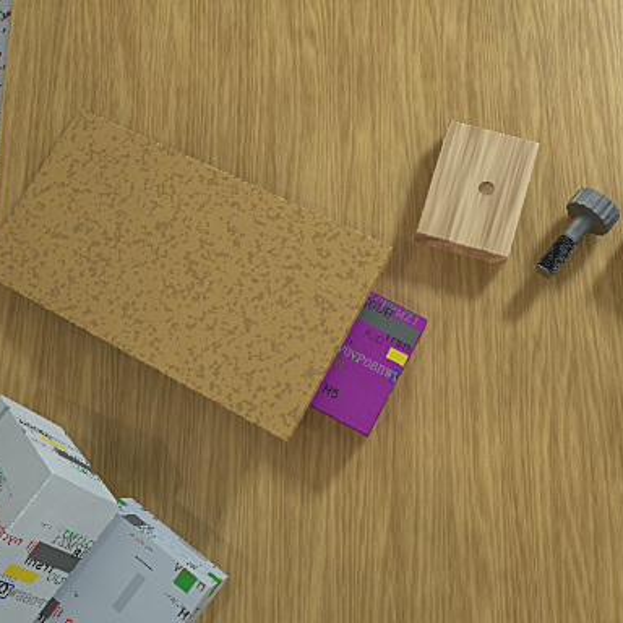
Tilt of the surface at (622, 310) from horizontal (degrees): 0 degrees
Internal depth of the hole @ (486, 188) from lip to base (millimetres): 3 millimeters
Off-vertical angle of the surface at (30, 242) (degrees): 82 degrees
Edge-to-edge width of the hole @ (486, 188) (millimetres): 8 millimeters
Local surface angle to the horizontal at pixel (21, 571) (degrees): 51 degrees
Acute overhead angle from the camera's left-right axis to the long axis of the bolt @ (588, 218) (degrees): 49 degrees
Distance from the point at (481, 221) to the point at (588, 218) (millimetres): 51 millimeters
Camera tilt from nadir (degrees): 14 degrees
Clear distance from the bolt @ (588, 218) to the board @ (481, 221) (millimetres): 14 millimeters
